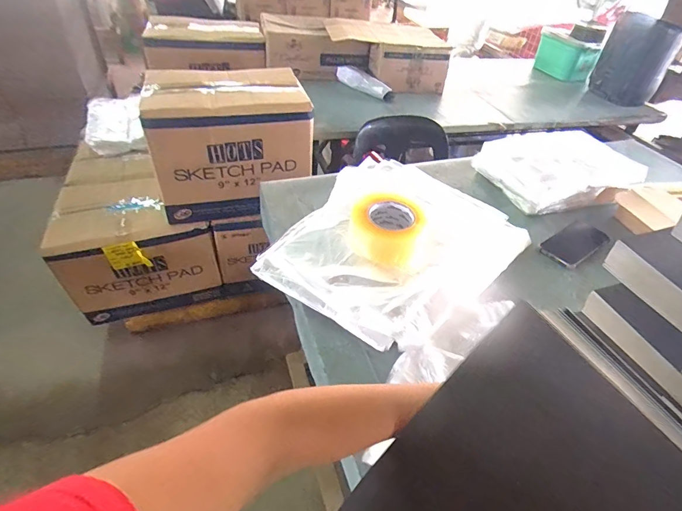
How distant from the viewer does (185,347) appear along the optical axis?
1.805 metres

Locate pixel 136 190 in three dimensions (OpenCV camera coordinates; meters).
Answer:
(-0.911, -0.290, 1.805)

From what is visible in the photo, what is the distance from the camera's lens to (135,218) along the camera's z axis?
57.08 inches

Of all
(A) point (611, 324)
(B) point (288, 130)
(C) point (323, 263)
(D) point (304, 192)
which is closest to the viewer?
(A) point (611, 324)

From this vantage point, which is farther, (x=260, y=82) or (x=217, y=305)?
(x=217, y=305)

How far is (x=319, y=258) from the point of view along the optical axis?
0.635m

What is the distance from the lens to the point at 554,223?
882mm

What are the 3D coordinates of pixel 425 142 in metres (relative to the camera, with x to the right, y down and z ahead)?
(0.342, -0.453, 1.527)

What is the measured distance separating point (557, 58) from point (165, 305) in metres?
2.543

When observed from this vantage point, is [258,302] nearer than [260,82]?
No

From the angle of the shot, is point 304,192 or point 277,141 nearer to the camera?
point 304,192

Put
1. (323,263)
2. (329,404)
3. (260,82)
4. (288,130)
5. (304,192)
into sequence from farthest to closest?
(260,82), (288,130), (304,192), (323,263), (329,404)

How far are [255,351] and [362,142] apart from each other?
1.048 m

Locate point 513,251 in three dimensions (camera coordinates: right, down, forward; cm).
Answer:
(34.5, -0.7, 74.3)

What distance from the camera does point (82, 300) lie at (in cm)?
154.0

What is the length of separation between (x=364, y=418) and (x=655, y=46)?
2.500 metres

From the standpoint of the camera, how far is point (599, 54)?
209.2cm

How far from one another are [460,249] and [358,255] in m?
0.190

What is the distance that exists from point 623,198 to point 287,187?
0.758 metres

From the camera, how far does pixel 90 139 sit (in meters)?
1.976

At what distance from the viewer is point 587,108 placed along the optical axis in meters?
1.920

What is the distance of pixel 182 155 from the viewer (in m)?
1.228

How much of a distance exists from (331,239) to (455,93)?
1.540 m
